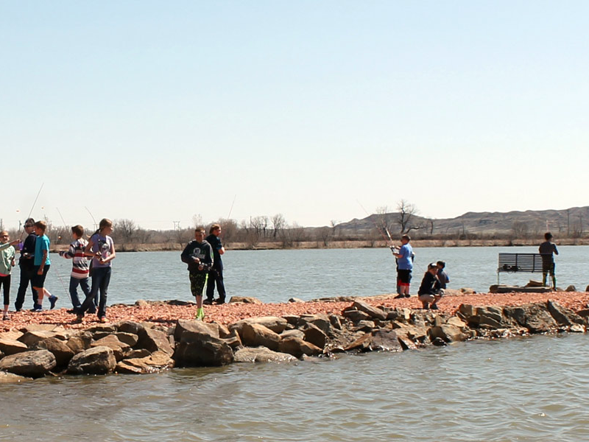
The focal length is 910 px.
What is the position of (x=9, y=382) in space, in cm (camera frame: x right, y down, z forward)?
(-347, 197, 1081)

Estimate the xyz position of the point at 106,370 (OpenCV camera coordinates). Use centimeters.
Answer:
(-240, 190, 1144)

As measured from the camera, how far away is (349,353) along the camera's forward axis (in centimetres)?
1366

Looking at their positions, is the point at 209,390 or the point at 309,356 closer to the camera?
the point at 209,390

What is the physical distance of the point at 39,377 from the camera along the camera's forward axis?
11.1 m

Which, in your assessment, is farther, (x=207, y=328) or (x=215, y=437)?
(x=207, y=328)

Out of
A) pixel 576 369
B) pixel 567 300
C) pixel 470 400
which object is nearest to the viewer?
pixel 470 400

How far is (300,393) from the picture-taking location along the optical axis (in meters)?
10.6

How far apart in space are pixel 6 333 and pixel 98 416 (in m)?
3.05

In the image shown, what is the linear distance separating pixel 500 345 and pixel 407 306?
201 cm

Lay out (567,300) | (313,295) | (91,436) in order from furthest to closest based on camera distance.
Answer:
(313,295), (567,300), (91,436)

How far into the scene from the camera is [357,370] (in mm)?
12235

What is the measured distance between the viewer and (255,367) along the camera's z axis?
12.3 m

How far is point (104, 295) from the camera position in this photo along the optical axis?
507 inches

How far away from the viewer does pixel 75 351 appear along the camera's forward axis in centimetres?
1163

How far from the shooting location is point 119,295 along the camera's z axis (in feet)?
93.0

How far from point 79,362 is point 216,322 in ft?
8.57

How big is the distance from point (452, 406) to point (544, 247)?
37.1 feet

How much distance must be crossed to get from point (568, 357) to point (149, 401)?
6.49m

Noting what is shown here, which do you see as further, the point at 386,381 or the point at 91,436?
the point at 386,381

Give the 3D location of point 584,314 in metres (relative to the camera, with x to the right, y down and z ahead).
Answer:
(5.13, 1.67, 16.81)

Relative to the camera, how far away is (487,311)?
1600 centimetres

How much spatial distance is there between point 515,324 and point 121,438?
30.8 ft
